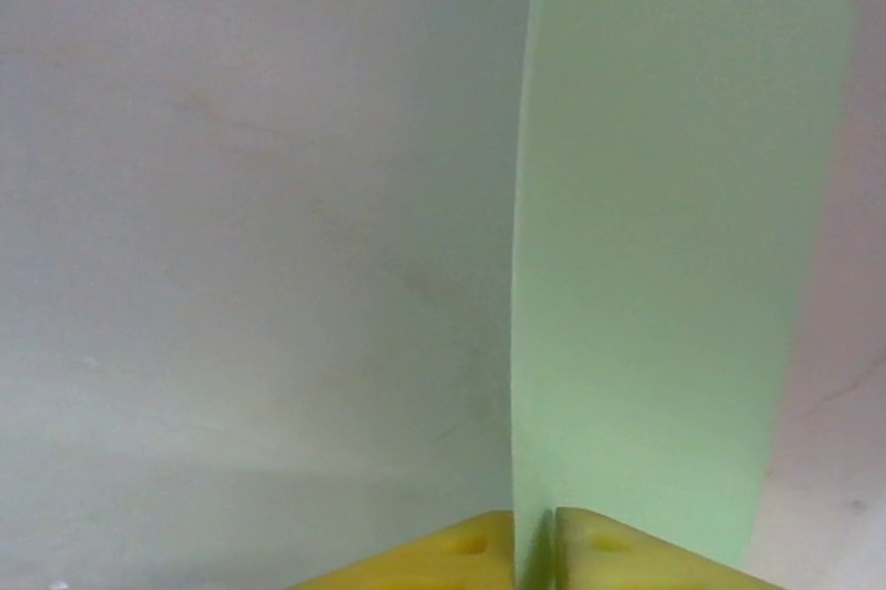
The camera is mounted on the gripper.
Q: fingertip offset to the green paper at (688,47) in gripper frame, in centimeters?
Right by 3.0 cm; up by 6.0 cm; forward by 7.5 cm
